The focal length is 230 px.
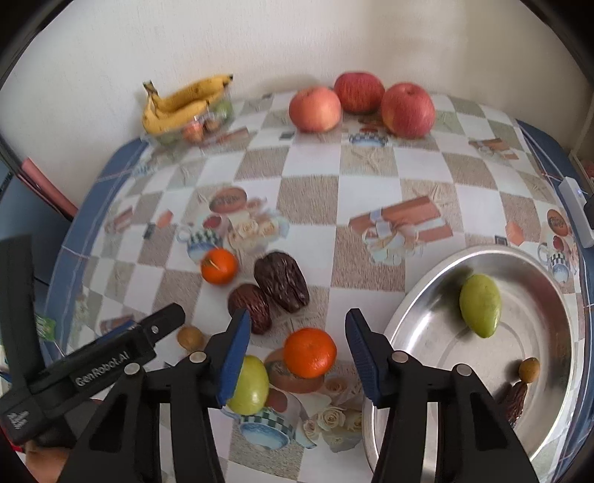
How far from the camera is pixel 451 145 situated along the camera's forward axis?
23.3 centimetres

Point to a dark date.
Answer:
(517, 403)

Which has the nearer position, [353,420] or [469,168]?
[353,420]

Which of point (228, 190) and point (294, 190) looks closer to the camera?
point (294, 190)

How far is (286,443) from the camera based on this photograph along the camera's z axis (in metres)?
0.145

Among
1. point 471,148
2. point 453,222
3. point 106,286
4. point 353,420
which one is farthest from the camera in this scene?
point 106,286

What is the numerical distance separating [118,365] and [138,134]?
69.3 centimetres

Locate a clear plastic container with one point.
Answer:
(201, 128)

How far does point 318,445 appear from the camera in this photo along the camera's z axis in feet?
0.458

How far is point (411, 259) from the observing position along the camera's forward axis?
0.618ft

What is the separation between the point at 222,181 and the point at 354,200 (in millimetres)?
174

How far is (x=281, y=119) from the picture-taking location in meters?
0.330

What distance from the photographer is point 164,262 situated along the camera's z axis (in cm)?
25.3

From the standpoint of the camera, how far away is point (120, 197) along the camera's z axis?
35.8 centimetres

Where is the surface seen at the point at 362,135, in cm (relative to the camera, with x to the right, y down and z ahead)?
(9.0, -16.0, 26.7)

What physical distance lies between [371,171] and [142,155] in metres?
0.502

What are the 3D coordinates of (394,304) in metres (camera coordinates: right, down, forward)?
(0.084, 0.041, 0.178)

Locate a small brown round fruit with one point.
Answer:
[529, 369]

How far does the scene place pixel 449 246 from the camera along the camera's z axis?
181 mm

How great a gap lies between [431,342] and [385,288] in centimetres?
6.4
